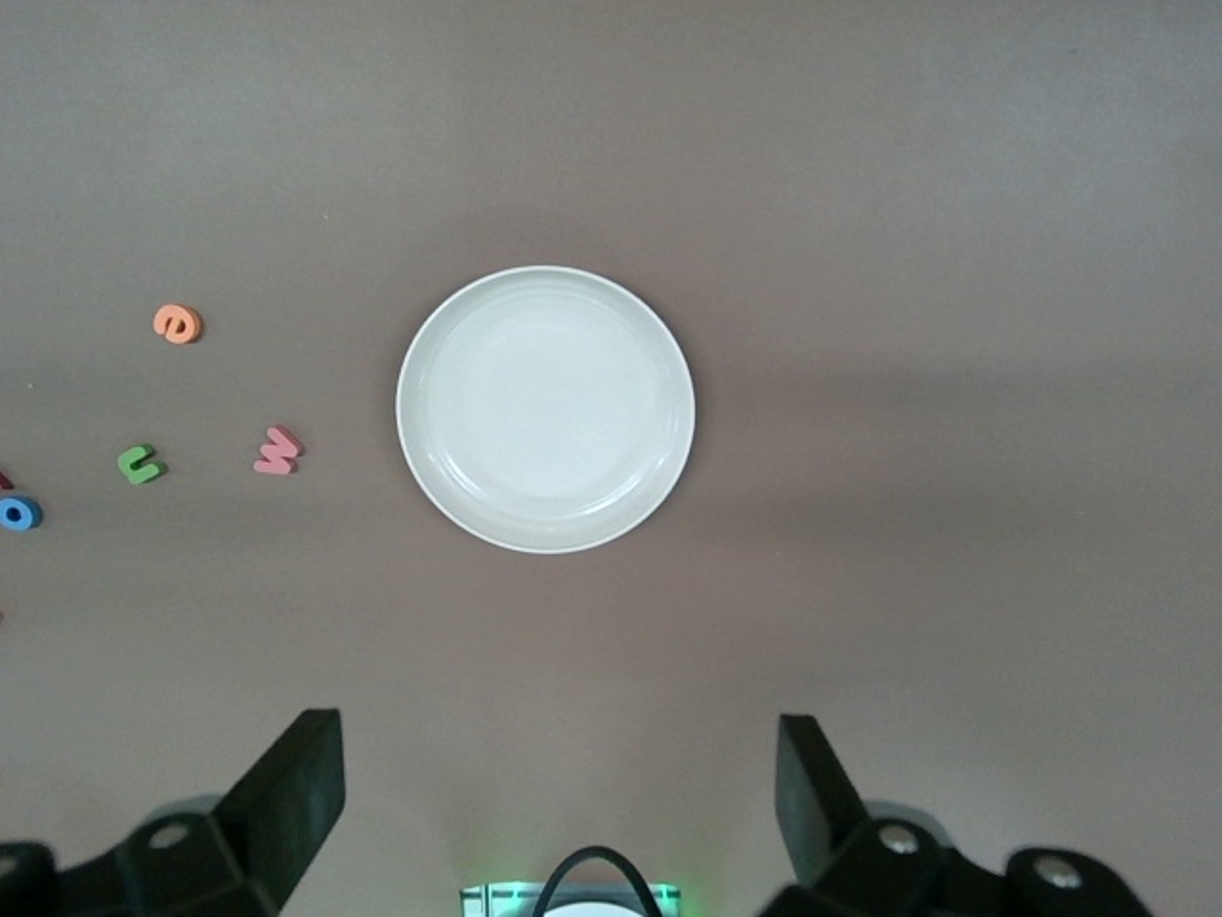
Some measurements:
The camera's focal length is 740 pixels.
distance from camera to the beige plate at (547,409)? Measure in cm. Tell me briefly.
The z-distance from the camera to the beige plate at (547,409) is 51.4 cm.
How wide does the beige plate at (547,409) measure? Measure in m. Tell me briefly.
The true width of the beige plate at (547,409) is 0.199 m.
